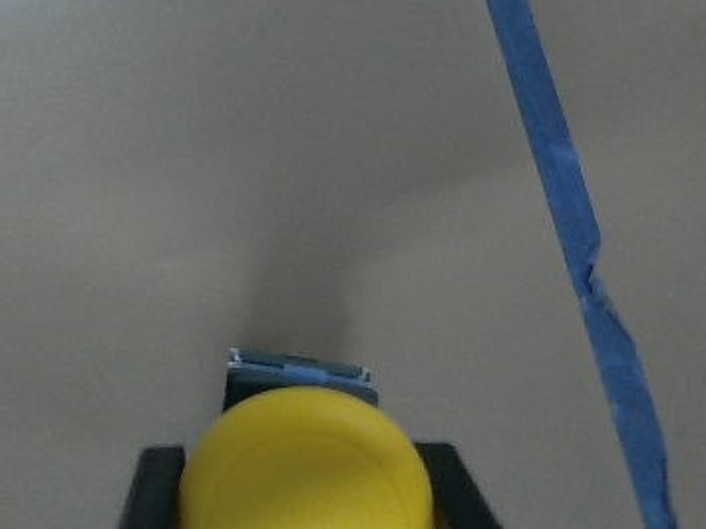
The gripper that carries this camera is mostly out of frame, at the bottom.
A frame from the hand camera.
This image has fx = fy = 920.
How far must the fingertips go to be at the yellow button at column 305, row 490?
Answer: 0.8 inches
